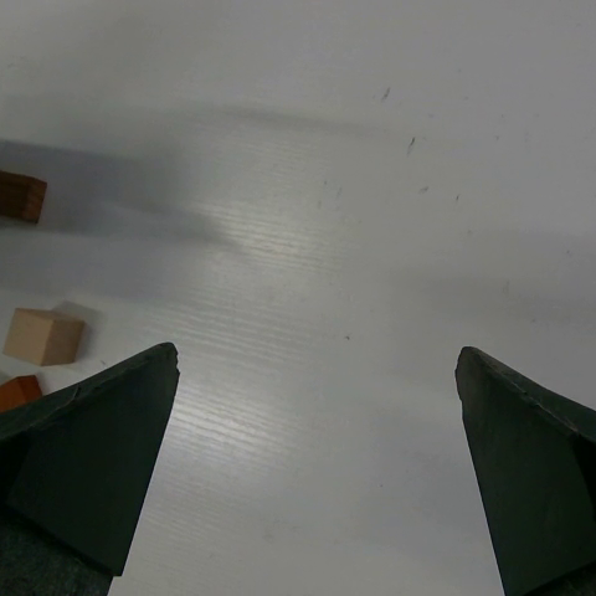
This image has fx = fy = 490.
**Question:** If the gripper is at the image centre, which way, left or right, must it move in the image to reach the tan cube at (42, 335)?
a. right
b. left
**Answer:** b

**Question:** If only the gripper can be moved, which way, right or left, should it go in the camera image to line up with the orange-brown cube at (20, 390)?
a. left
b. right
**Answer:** a

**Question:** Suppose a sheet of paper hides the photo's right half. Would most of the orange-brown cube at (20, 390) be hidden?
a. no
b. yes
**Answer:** a

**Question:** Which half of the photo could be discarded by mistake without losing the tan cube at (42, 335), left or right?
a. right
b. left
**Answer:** a

